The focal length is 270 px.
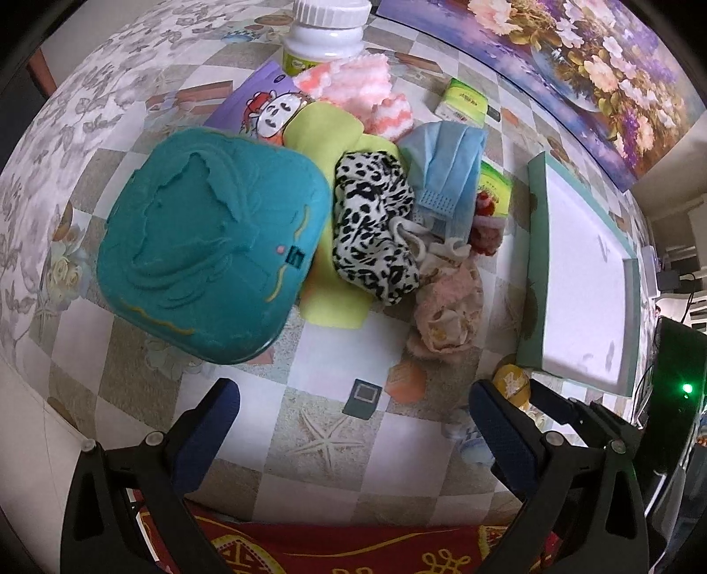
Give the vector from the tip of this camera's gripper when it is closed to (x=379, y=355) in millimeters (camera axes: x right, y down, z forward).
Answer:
(19, 0, 47)

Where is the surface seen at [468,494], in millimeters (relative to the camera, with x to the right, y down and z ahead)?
(102, 168, 179)

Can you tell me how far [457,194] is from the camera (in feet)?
0.501

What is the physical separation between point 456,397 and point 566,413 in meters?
0.091

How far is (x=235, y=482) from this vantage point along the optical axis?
0.143 meters

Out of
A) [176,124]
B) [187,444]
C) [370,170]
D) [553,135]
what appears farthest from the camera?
[553,135]

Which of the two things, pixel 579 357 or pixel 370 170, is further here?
pixel 579 357

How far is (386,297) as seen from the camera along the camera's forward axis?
13.3cm

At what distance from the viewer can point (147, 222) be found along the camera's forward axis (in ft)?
0.232

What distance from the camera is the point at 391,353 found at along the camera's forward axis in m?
0.179

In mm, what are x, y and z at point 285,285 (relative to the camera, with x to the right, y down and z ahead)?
(-21, -6, 84)

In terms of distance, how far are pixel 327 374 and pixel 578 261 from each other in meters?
0.311

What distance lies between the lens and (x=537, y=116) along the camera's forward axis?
0.269 m

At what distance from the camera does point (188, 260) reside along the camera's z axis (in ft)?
0.241

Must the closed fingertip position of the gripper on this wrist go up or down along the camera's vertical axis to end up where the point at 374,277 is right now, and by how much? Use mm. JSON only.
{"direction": "up", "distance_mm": 47}

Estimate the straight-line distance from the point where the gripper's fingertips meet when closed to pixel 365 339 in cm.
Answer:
4.8

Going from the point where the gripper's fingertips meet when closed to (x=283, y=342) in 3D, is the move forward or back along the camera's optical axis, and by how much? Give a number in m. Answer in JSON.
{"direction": "forward", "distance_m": 0.034}

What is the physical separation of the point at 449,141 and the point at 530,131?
23.7 centimetres

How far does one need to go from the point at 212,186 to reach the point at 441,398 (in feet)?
0.622

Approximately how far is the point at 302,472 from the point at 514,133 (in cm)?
41.1

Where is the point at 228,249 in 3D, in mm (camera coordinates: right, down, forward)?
(-39, -17, 77)

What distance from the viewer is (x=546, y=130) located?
0.269 metres

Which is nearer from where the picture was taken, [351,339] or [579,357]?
[351,339]

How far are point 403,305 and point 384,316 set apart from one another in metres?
0.016

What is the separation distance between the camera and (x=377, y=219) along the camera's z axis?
134 millimetres

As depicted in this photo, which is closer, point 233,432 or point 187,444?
point 187,444

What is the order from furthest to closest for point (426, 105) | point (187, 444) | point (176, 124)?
point (426, 105) > point (176, 124) > point (187, 444)
